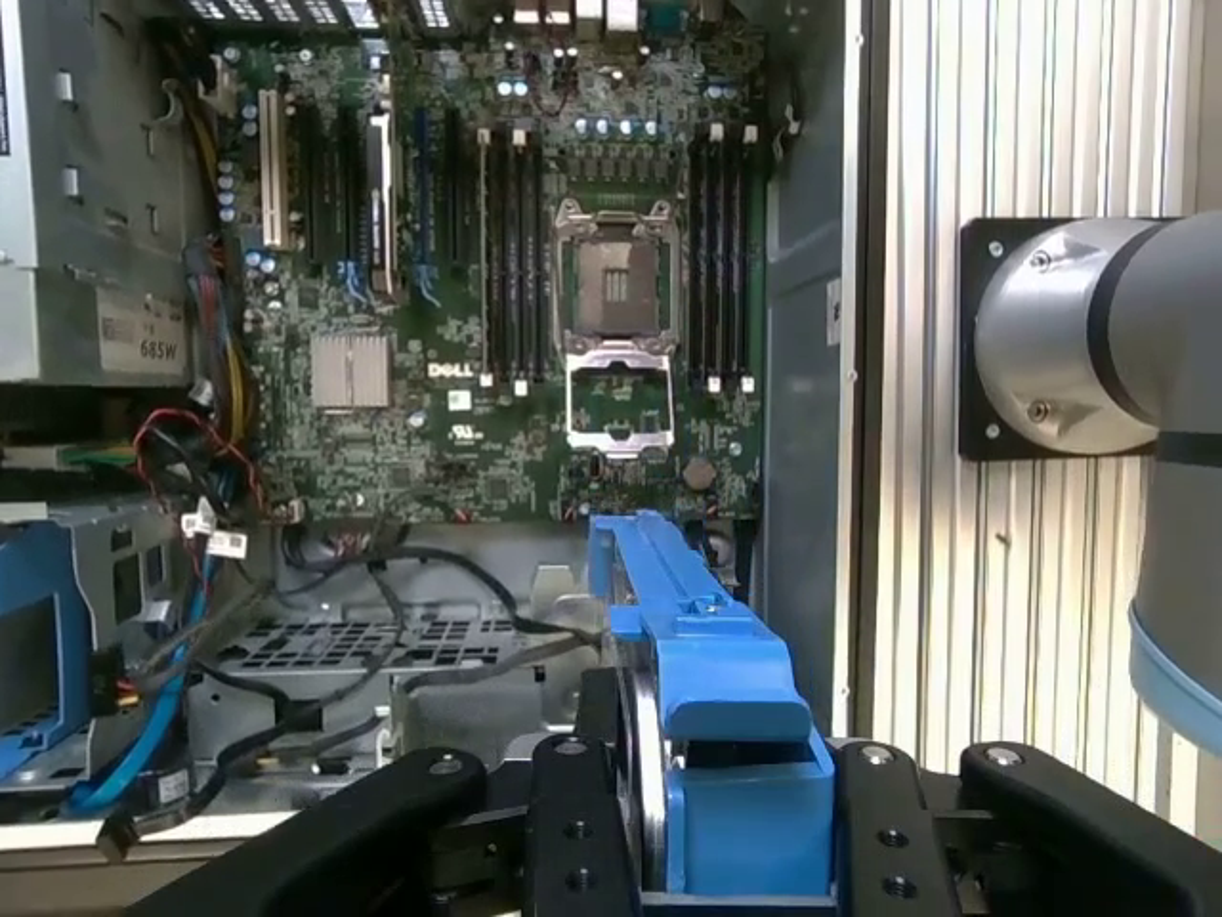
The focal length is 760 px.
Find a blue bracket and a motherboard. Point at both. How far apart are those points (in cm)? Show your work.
Blue bracket: at (749, 822), depth ~ 10.4 cm
Motherboard: at (493, 234), depth ~ 45.2 cm
Gap across the image ~ 20.9 cm
Depth gap = 45.2 - 10.4 = 34.8 cm
Distance = sqrt(gap across the image**2 + depth gap**2) = sqrt(20.9**2 + 34.8**2) = 40.6 cm
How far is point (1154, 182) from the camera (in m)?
0.516
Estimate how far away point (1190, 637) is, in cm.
30.2
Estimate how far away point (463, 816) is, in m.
0.105
